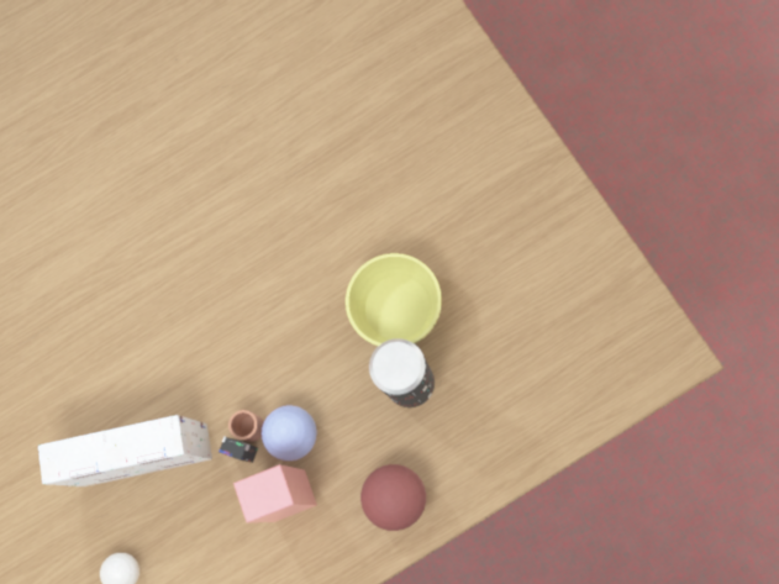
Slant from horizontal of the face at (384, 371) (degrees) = 0
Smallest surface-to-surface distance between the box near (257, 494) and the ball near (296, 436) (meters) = 0.010
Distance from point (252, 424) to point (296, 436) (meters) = 0.080
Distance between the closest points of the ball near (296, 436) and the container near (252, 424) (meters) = 0.005
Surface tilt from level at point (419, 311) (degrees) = 0
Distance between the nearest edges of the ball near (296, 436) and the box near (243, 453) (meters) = 0.013
